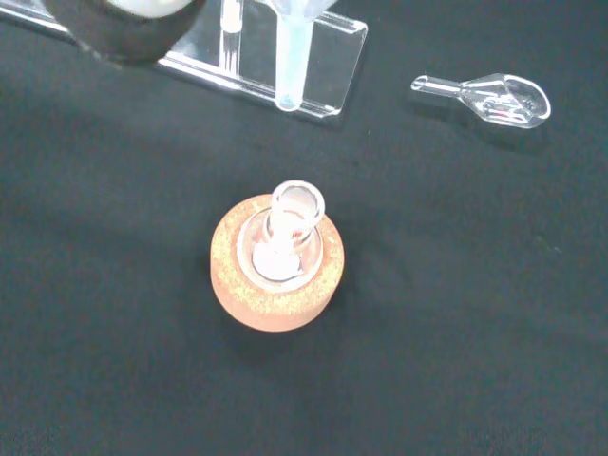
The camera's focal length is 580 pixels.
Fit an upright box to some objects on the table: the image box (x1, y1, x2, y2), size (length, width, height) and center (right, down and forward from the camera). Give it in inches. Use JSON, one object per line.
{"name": "clear pear-shaped glass flask", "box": [237, 180, 325, 293], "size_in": [1.9, 1.6, 3.5], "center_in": [-0.6, 0.4, 12.8]}
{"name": "clear pear-shaped glass flask", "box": [411, 73, 551, 129], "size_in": [4.1, 1.3, 0.7], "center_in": [5.4, -4.0, 17.7]}

